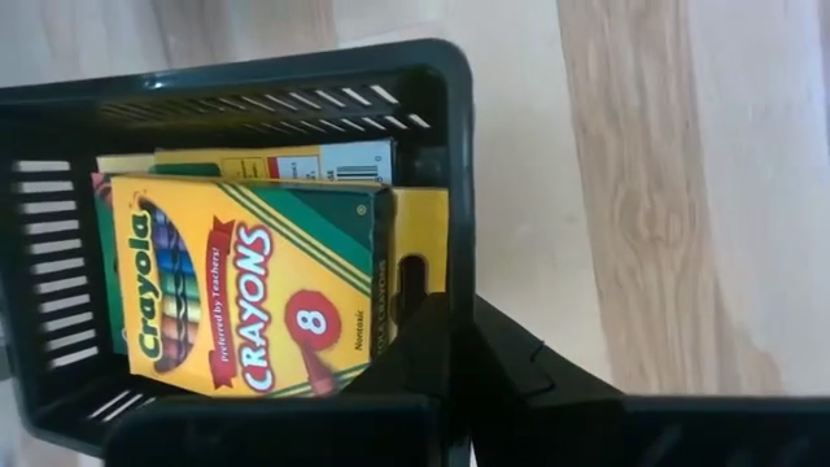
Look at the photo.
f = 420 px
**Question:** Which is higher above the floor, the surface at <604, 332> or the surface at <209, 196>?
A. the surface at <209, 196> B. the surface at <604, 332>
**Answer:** A.

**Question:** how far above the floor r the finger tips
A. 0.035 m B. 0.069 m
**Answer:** B.

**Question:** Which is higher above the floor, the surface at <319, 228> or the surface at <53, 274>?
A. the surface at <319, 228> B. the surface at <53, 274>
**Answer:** A.

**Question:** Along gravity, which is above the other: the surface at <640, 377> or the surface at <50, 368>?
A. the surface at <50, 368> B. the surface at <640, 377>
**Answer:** A.

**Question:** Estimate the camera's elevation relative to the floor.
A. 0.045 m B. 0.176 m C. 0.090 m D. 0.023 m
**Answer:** B.

